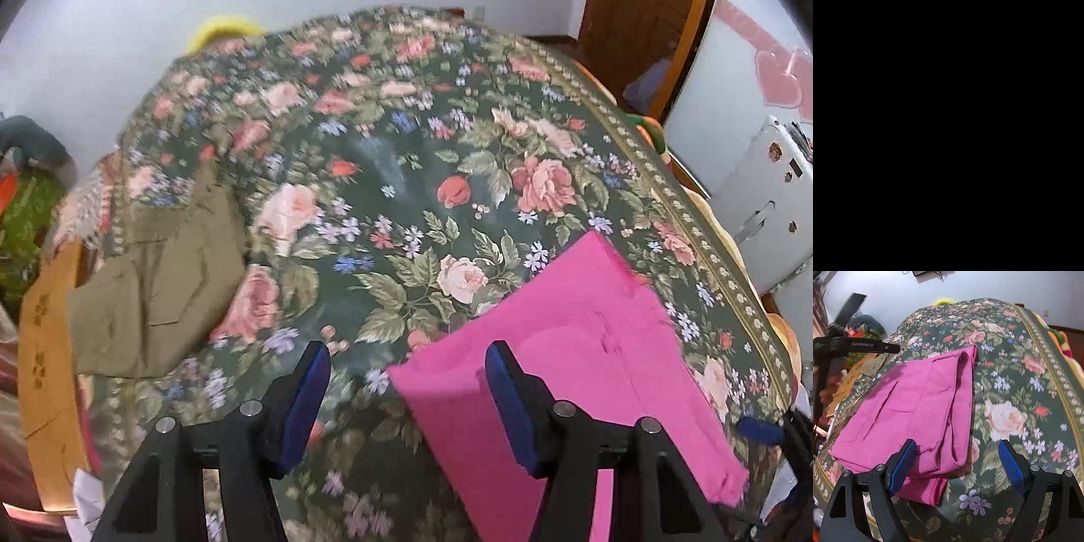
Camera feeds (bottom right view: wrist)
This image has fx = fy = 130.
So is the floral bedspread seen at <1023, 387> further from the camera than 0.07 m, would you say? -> yes
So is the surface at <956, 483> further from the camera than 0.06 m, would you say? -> yes
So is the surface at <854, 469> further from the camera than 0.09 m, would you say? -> yes
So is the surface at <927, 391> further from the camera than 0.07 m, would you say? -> yes
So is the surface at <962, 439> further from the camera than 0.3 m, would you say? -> no
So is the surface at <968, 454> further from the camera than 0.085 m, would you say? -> yes
